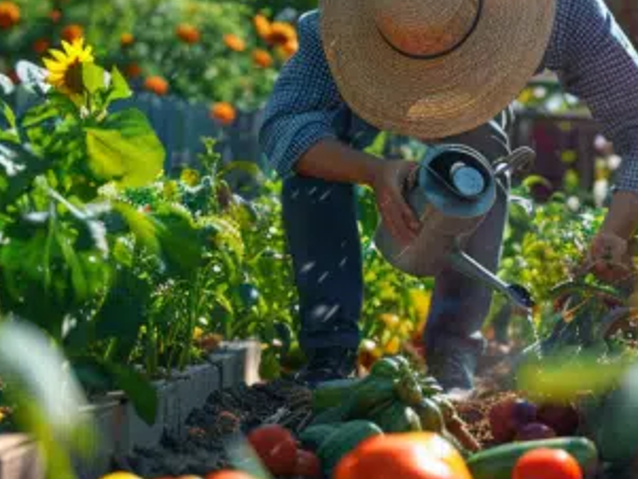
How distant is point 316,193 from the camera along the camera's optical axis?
112 inches

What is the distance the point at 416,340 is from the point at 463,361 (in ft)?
2.02

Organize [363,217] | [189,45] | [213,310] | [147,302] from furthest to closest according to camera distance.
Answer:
[189,45] → [363,217] → [213,310] → [147,302]

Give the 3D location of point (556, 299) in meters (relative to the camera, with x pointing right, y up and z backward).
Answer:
(0.42, -0.11, -2.32)

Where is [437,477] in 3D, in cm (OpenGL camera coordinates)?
(12, -25, -136)

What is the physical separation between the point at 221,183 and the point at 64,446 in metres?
1.45

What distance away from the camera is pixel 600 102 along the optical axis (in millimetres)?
2674

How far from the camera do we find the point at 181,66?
7.73m

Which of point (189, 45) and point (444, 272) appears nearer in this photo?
point (444, 272)

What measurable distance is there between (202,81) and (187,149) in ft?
5.72

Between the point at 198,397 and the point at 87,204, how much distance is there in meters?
0.75

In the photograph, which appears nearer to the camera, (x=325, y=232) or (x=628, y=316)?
(x=628, y=316)

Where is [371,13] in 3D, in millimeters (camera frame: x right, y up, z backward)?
(110, 469, -2706)

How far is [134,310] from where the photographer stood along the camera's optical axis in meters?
1.86

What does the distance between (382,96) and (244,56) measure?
534 cm

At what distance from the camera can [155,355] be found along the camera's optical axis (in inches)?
89.4

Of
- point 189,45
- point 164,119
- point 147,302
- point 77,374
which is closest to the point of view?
point 77,374

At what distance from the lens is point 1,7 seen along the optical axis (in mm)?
7204

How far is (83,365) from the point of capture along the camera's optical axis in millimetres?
1679

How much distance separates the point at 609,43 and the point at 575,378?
60.6 inches

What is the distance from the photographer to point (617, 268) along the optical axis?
2259 mm

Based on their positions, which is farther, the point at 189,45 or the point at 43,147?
the point at 189,45

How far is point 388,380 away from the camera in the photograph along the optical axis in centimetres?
203
